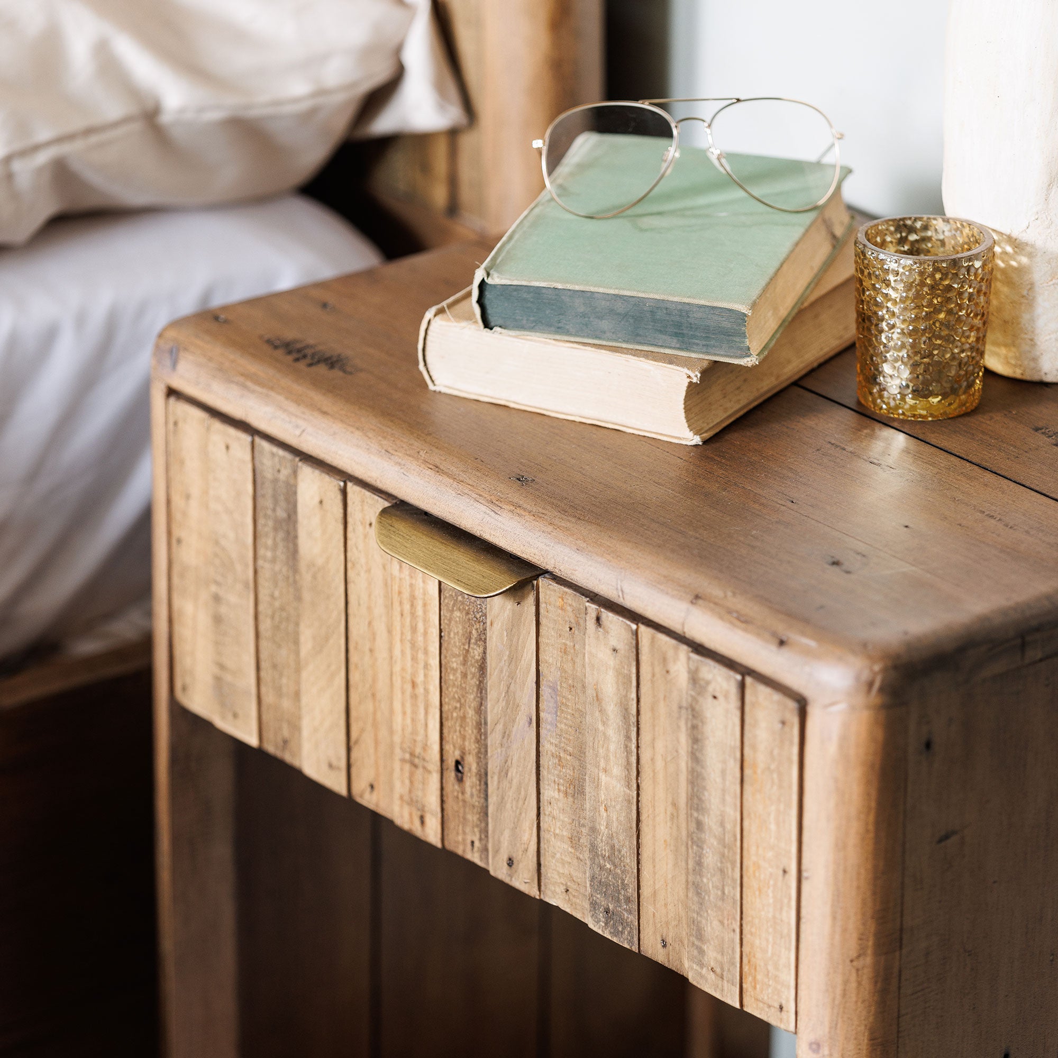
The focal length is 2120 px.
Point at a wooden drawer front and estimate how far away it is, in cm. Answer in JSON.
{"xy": [475, 724], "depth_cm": 85.2}
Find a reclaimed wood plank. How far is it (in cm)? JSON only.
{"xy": [770, 851], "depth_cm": 75.2}
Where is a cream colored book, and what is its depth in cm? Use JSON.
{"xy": [631, 372], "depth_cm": 83.2}
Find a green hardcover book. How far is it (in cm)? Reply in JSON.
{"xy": [663, 259], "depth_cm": 85.1}
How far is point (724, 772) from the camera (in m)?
0.758
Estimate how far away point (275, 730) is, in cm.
95.8
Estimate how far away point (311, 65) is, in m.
1.133
